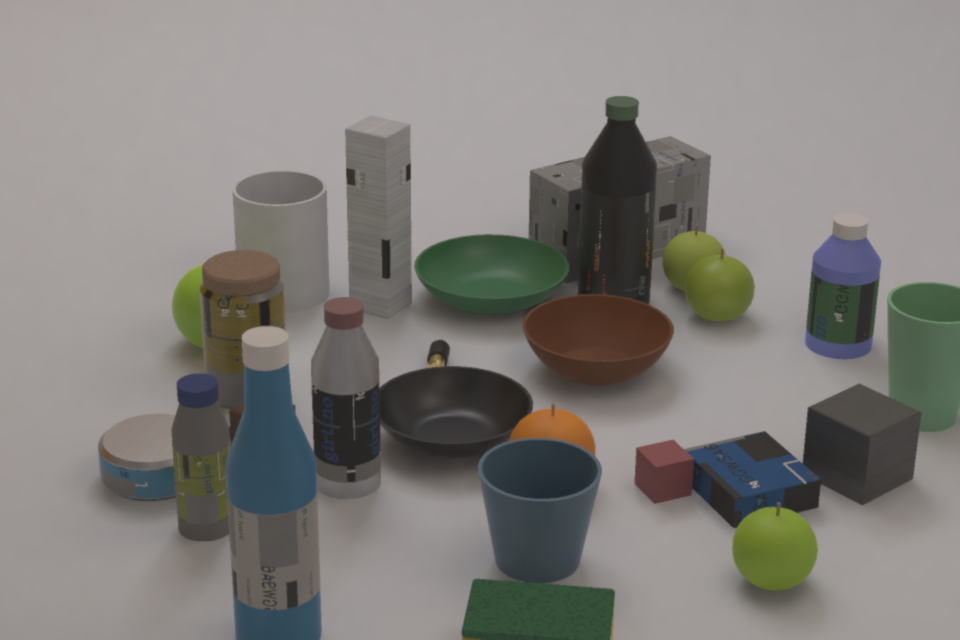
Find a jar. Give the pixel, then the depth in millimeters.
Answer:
(234, 310), 1583 millimeters

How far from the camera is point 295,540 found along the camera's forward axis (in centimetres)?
128.2

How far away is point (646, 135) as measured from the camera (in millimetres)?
2226

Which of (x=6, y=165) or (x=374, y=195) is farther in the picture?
(x=6, y=165)

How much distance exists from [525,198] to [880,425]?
2.153 feet

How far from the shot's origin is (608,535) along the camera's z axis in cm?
146.1

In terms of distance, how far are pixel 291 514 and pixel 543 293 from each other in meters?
0.554

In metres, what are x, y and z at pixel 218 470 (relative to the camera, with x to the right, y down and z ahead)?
(-0.193, 0.111, 1.428)

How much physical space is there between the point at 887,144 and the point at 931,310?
24.29 inches

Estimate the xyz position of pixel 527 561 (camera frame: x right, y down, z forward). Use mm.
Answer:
(34, 174, 1391)

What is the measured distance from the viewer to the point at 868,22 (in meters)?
2.620

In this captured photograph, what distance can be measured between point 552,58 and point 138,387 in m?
0.976

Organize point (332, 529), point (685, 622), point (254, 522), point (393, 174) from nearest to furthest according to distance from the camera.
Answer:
point (254, 522), point (685, 622), point (332, 529), point (393, 174)

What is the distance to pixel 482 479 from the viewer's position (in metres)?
1.382

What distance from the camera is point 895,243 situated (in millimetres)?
1956

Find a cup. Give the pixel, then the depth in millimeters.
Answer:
(925, 351), 1568 millimeters

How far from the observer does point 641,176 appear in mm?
1748

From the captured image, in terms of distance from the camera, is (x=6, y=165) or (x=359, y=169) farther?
(x=6, y=165)

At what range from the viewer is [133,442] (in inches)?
59.50
